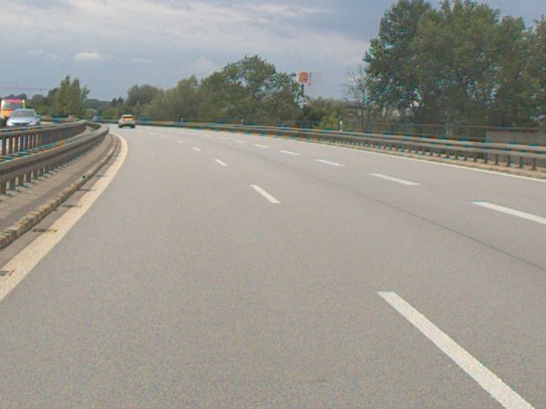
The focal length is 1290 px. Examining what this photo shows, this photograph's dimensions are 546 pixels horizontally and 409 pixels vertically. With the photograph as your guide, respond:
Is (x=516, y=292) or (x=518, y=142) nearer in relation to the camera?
(x=516, y=292)

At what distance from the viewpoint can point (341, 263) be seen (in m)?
13.4

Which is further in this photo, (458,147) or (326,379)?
(458,147)

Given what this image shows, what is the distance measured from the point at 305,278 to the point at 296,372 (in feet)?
14.6

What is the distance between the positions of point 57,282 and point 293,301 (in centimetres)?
241

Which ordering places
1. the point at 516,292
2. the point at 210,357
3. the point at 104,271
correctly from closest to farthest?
the point at 210,357 < the point at 516,292 < the point at 104,271

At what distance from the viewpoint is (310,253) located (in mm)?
14253

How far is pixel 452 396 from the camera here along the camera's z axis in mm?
7019

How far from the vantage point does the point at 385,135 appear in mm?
58332

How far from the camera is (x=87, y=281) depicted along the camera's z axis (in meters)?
11.7

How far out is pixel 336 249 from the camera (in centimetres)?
1471

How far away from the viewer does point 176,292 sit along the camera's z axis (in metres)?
11.0

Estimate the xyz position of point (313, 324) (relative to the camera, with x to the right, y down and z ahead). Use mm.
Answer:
(288, 829, 9447)

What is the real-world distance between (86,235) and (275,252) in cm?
302

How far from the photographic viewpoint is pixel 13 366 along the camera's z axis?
25.5 ft

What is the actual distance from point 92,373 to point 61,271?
4964 millimetres

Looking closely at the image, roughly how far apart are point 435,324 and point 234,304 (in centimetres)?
171

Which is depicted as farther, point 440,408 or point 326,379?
point 326,379

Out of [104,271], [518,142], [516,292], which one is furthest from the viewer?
[518,142]

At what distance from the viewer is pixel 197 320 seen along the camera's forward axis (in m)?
9.63

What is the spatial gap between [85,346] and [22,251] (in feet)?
19.6

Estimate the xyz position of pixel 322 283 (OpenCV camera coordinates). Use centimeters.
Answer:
(45, 68, 1171)

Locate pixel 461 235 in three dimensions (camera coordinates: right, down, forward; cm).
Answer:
(239, 37, 1651)
